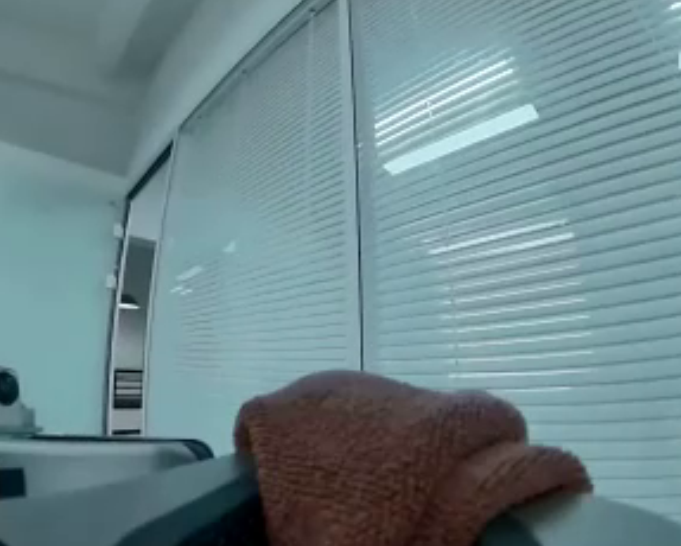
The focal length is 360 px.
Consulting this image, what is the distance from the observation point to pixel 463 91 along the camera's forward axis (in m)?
0.515

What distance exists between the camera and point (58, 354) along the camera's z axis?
148.1 centimetres

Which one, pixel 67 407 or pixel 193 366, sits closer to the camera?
pixel 193 366

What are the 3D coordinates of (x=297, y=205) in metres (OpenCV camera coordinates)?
(-0.089, -0.142, 0.738)

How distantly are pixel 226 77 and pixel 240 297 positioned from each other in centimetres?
77.5

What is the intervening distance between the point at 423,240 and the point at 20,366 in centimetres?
191.1

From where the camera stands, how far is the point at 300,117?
78.9 cm

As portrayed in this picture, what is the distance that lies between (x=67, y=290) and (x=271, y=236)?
4.840 feet

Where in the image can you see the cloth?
(373, 504)

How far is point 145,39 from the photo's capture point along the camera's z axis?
179.6 cm

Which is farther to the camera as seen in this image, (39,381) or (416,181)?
(39,381)

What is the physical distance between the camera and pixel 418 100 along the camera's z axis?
572 mm

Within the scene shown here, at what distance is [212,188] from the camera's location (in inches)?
40.42

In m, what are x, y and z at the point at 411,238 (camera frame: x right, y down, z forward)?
(0.110, -0.053, 0.544)

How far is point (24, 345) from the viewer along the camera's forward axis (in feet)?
4.522

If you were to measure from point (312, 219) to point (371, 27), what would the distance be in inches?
17.41

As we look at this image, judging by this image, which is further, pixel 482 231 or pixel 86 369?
pixel 86 369

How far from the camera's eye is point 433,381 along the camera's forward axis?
485 mm
